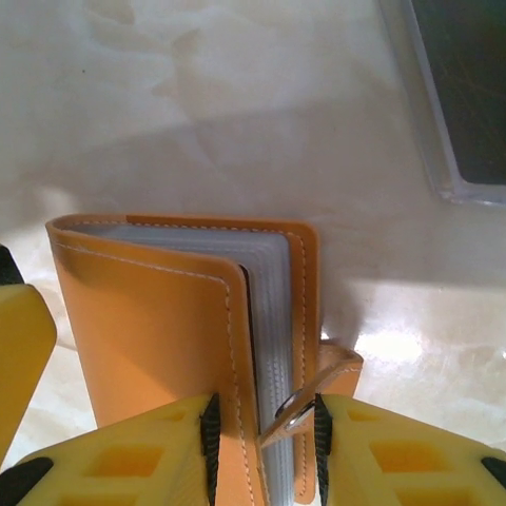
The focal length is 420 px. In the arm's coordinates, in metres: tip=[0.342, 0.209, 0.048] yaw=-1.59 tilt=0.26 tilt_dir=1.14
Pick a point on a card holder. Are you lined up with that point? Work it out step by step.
Card holder: pixel (178, 315)
Spot straight below the gripper: (267, 414)
Error right in the picture ~ -0.019 m
Error up in the picture ~ 0.023 m
Picture right, in the arm's axes = (cos(yaw), sin(yaw)) = (cos(-1.59), sin(-1.59)) = (-0.019, -1.000)
Picture up, in the arm's axes = (-sin(yaw), cos(yaw)) = (1.000, -0.019)
Move = error right * picture right + error up * picture up = -0.019 * (-0.019, -1.000) + 0.023 * (1.000, -0.019) = (0.023, 0.019) m
Target = tip + move = (0.342, 0.209) + (0.023, 0.019) = (0.365, 0.228) m
Distance to move = sqrt(0.023**2 + 0.019**2) = 0.030 m
Lined up (within 0.02 m)? 0.030 >= 0.02, so no
